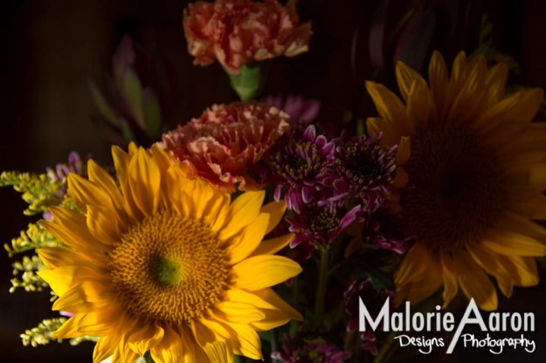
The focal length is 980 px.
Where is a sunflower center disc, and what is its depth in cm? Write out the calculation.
Location: (452, 188)
Edges: (449, 126), (454, 248)
Apparent size = √((454 − 449)² + (248 − 126)²) = 122 px
True size ≈ 6.7 cm
Depth = focal length × true size / apparent size = 980 × 6.7 / 122 = 53.8 cm
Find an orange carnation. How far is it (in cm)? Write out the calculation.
Location: (227, 141)
Edges: (178, 158), (288, 119)
Apparent size = √((288 − 178)² + (158 − 119)²) = 117 px
True size ≈ 5.7 cm
Depth = focal length × true size / apparent size = 980 × 5.7 / 117 = 47.7 cm
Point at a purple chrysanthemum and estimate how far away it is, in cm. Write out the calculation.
Location: (299, 167)
Edges: (286, 207), (315, 129)
Apparent size = √((315 − 286)² + (207 − 129)²) = 83 px
True size ≈ 4.1 cm
Depth = focal length × true size / apparent size = 980 × 4.1 / 83 = 48.4 cm
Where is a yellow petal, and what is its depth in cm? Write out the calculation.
Location: (69, 277)
Edges: (40, 277), (107, 276)
Apparent size = √((107 − 40)² + (277 − 276)²) = 67 px
True size ≈ 3.3 cm
Depth = focal length × true size / apparent size = 980 × 3.3 / 67 = 48.3 cm
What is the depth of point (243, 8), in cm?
53.8
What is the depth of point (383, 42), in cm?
55.0
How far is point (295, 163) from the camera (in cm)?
48.1
